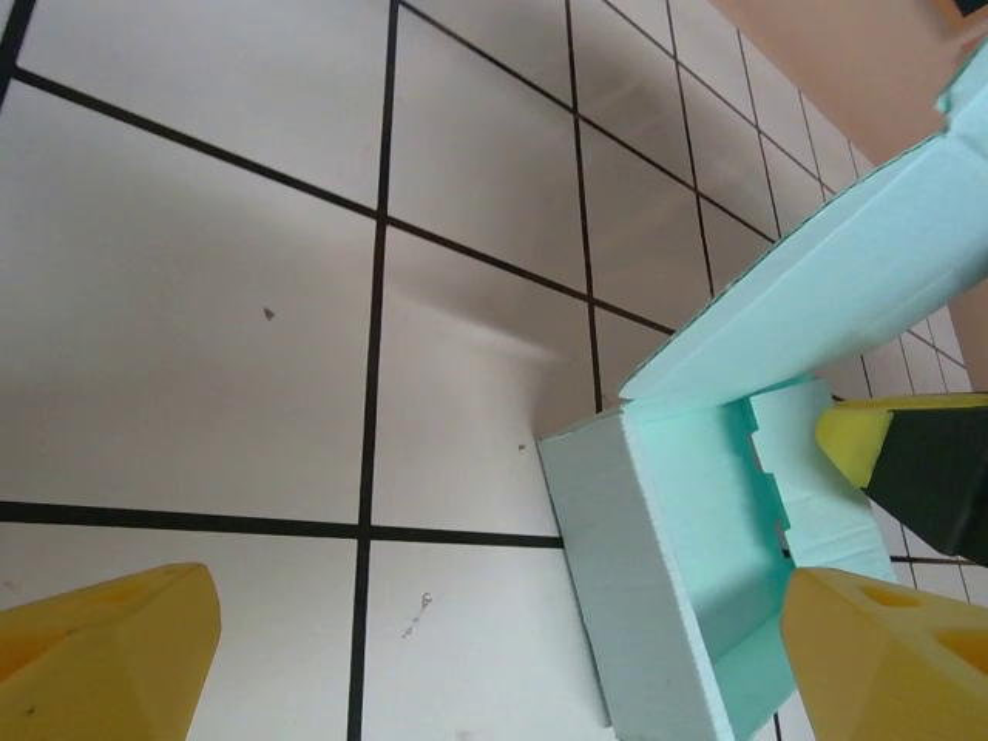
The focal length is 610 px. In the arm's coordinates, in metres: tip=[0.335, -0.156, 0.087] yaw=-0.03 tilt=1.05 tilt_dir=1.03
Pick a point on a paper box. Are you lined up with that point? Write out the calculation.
Paper box: pixel (695, 493)
Where the gripper would land if it went straight down: (293, 609)
Offset right in the image ≈ 0.173 m
Offset up in the image ≈ 0.050 m
Image right, in the arm's axes = (cos(yaw), sin(yaw)) = (cos(-0.03), sin(-0.03)) = (1.000, -0.030)
Image up, in the arm's axes = (-sin(yaw), cos(yaw)) = (0.030, 1.000)
Move = offset right × image right + offset up × image up = 0.173 × (1.000, -0.030) + 0.050 × (0.030, 1.000) = (0.174, 0.045) m
Goal = tip + move = (0.335, -0.156) + (0.174, 0.045) = (0.509, -0.111) m
Distance to move = √(0.174² + 0.045²) = 0.180 m
Lined up (within 0.02 m)? 0.180 ≥ 0.02, so no
